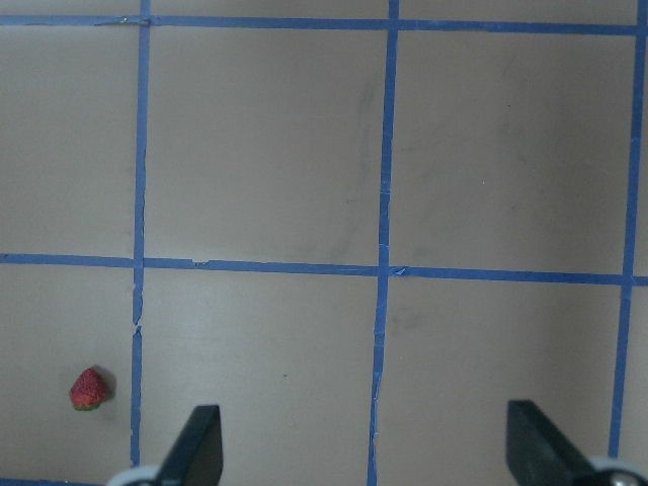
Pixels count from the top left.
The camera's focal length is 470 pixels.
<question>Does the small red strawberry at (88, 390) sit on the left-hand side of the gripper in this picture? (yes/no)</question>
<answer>yes</answer>
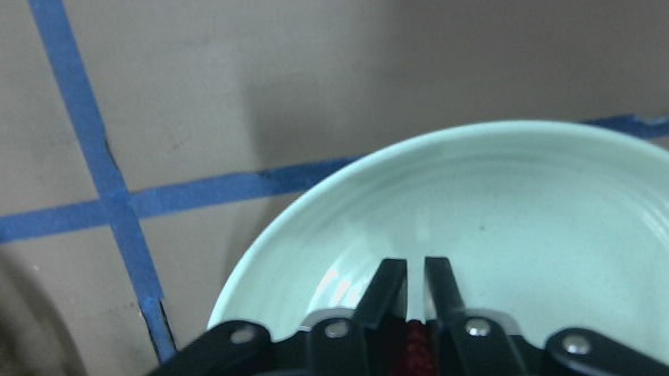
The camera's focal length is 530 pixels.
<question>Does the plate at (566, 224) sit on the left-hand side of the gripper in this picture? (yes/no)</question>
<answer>no</answer>
